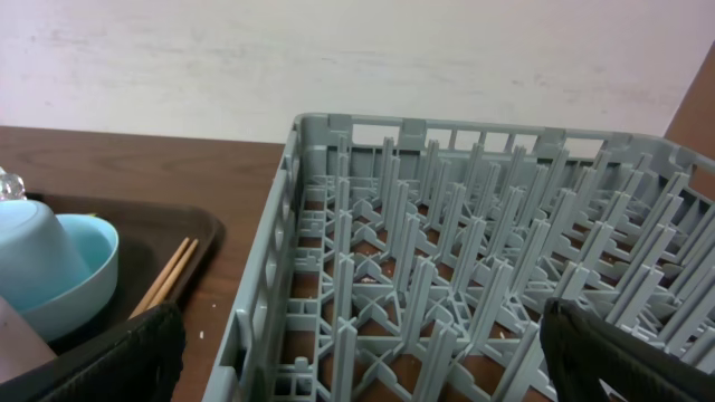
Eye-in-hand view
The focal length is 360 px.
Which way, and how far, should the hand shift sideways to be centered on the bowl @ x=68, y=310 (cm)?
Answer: 20.7 cm to the left
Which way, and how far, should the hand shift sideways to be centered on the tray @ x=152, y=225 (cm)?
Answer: 22.0 cm to the left
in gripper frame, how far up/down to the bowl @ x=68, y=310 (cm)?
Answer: 11.0 cm down
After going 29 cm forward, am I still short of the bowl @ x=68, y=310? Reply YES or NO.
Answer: NO
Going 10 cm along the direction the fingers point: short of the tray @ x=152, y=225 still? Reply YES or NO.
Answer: YES
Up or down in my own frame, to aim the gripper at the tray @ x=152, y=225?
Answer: down
